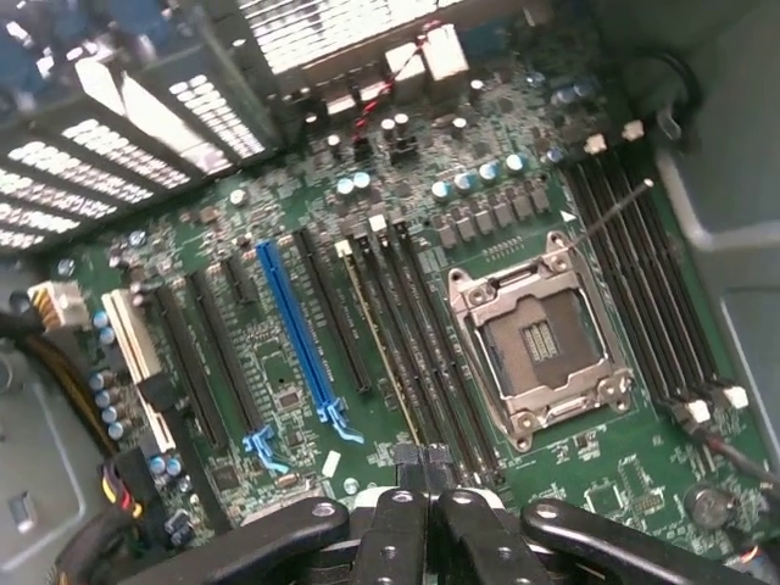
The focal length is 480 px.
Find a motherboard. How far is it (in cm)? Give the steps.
Position in the image: (405, 280)
Opposite edges: (150, 464), (688, 259)
Apparent span = √((688 − 150)² + (464 − 259)²) = 576 px
Physical span ≈ 30.4 cm
Depth = focal length × physical span / apparent span = 480 × 30.4 / 576 = 25.3 cm
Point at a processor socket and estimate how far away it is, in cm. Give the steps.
Position in the image: (534, 323)
Opposite edges: (512, 268), (569, 416)
Apparent span = √((569 − 512)² + (416 − 268)²) = 159 px
Physical span ≈ 8.3 cm
Depth = focal length × physical span / apparent span = 480 × 8.3 / 159 = 25.1 cm
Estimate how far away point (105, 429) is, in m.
0.25
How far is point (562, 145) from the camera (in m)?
0.25
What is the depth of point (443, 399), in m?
0.25
